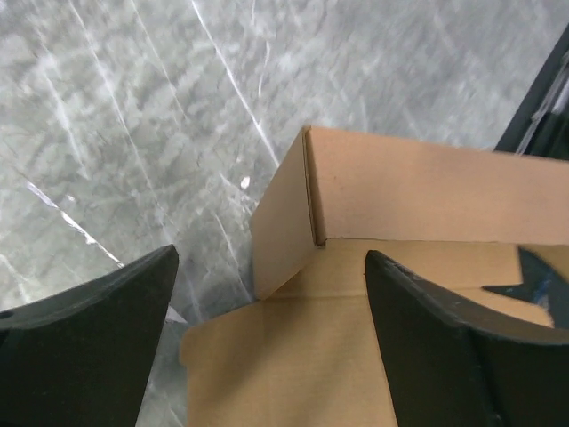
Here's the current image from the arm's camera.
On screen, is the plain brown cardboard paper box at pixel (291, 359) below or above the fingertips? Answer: below
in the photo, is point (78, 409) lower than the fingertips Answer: yes
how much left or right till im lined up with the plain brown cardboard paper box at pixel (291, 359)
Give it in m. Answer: 0.011 to the right
